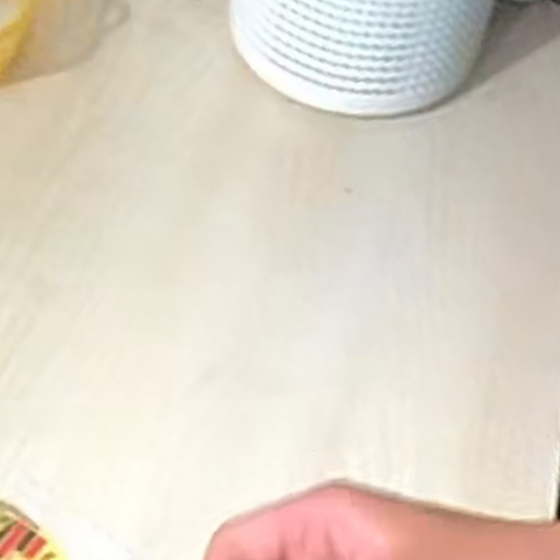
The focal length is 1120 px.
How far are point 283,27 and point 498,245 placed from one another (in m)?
0.219

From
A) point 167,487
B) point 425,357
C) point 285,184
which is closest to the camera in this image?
point 167,487

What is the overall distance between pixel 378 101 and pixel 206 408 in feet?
0.917

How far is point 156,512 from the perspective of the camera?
0.648 meters

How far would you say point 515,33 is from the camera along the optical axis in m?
0.924

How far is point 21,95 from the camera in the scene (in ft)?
2.707

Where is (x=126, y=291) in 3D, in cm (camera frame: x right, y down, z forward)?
(-10.4, 0.8, 75.5)

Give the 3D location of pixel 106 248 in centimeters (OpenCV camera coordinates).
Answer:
(-12.1, -2.2, 77.6)

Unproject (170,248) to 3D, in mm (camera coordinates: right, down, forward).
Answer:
(-77, -22, 786)

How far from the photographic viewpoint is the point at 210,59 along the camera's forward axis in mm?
903

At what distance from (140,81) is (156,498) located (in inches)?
14.04

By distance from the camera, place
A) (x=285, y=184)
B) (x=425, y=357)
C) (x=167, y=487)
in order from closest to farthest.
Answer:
(x=167, y=487) → (x=425, y=357) → (x=285, y=184)

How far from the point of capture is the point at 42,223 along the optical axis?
30.62 inches

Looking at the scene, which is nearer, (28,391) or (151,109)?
(28,391)

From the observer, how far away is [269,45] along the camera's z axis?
825 mm

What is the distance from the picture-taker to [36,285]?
744 mm

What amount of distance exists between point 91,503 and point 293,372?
0.170m

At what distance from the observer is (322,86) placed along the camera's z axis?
0.842m

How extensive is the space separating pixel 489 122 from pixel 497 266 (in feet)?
0.465

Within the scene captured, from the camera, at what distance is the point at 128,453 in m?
0.678

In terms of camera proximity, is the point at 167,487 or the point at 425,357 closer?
the point at 167,487

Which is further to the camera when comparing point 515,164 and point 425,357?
point 515,164

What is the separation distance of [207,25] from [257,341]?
1.028 ft
